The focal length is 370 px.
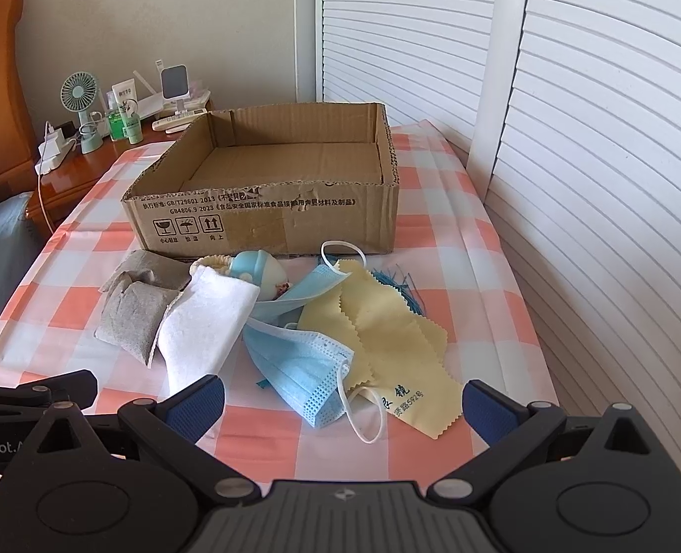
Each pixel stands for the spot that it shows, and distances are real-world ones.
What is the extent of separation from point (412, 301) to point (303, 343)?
0.105 m

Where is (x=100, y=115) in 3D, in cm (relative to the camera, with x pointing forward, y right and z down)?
(72.6, -60.1, -41.3)

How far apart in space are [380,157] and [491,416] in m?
0.395

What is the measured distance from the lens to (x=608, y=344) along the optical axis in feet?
1.078

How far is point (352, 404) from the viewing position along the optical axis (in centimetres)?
22.8

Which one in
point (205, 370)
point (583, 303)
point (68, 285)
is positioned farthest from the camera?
point (583, 303)

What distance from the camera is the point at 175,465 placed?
5.9 cm

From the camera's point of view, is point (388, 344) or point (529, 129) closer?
point (388, 344)

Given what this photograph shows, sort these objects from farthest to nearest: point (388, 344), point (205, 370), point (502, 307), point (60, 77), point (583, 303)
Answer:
point (60, 77) → point (583, 303) → point (502, 307) → point (388, 344) → point (205, 370)

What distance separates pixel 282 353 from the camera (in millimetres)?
239

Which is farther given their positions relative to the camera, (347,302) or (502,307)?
(502,307)

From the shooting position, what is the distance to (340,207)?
301mm

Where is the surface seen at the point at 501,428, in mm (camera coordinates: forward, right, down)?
(96, 48, 45)

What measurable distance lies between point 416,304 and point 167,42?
1004mm

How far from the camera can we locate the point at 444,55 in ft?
1.632

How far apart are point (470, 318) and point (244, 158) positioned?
356 mm

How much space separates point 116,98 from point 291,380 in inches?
30.18

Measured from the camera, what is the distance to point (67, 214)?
0.619 m

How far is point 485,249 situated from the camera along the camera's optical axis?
0.346m

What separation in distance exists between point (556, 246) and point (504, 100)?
7.31 inches

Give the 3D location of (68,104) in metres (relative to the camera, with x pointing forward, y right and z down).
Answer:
(0.639, -0.647, -0.423)

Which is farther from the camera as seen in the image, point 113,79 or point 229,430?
point 113,79

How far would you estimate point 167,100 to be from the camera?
0.720m
